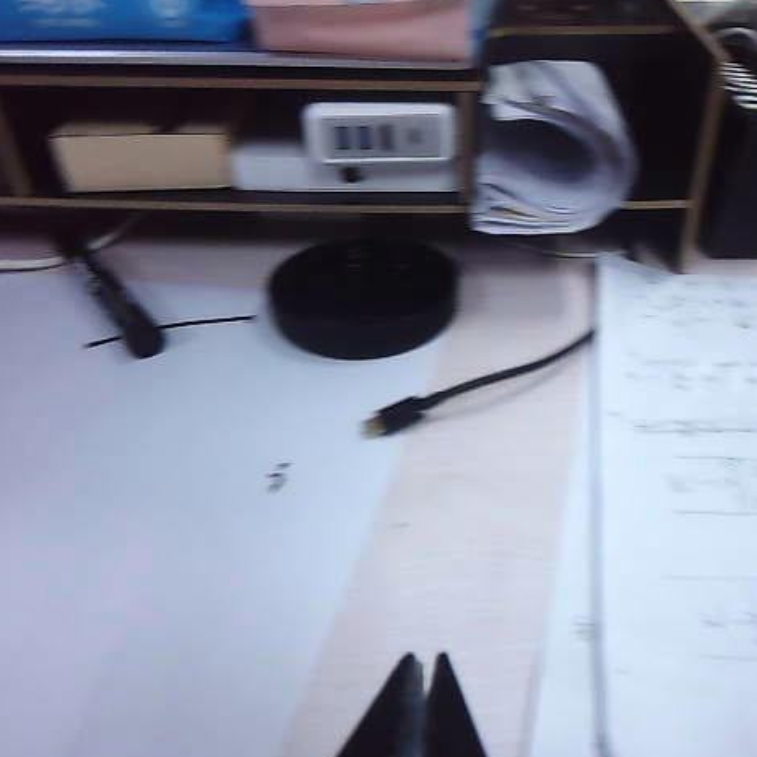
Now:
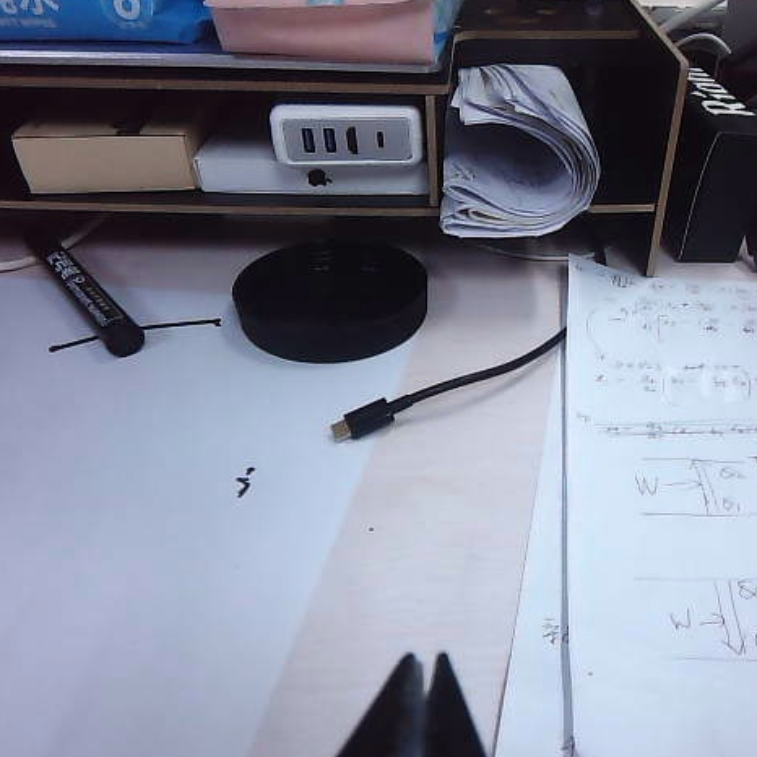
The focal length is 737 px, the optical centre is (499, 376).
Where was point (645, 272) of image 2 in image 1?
[676, 268]
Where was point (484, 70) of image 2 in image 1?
[519, 66]
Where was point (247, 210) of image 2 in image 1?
[281, 207]
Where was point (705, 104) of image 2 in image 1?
[739, 99]
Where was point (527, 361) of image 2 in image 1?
[557, 359]
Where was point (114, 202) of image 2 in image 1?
[151, 200]
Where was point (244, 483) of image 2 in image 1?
[275, 478]
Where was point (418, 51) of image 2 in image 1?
[455, 47]
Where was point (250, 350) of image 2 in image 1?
[282, 347]
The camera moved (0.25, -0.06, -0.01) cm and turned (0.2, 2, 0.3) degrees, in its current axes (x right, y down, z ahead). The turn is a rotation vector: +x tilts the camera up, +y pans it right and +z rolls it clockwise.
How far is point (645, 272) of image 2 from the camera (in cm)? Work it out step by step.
Same point in image 1: (676, 268)
Lens distortion: small
With the camera's turn undone = (676, 268) rotated by (-0.2, -2, -0.3) degrees = (648, 271)
Disparity in x = 648 - 645 = 3 px, too small to triangulate
Depth by eye: about 44.1 cm
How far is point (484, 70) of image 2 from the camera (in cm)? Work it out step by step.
Same point in image 1: (519, 66)
Lens distortion: small
With the camera's turn undone = (519, 66) rotated by (-0.2, -2, -0.3) degrees = (492, 69)
Disparity in x = 492 - 484 = 8 px, too small to triangulate
Depth by eye: about 42.3 cm
